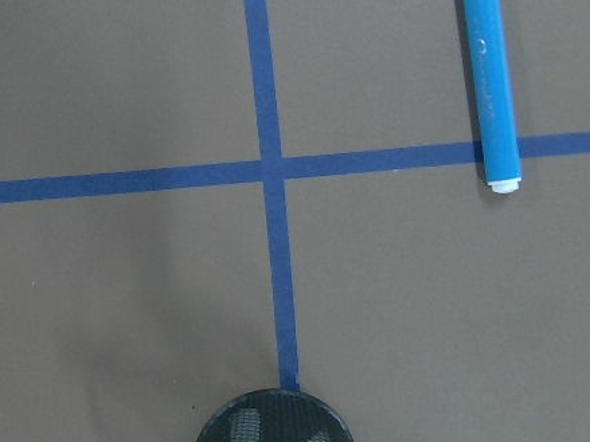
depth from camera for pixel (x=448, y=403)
316 millimeters
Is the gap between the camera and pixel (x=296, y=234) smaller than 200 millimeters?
No
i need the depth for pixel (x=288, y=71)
298 millimeters
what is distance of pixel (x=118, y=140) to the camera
296 millimeters
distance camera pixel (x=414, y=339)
312 millimeters
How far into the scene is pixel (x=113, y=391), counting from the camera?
305 millimeters
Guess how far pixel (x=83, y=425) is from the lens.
306 millimeters
